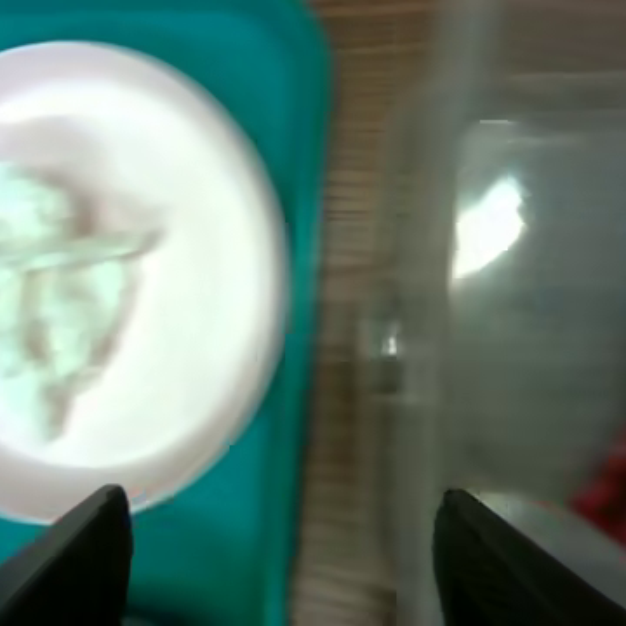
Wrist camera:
end effector tip to the plate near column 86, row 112 distance - 7.2 in
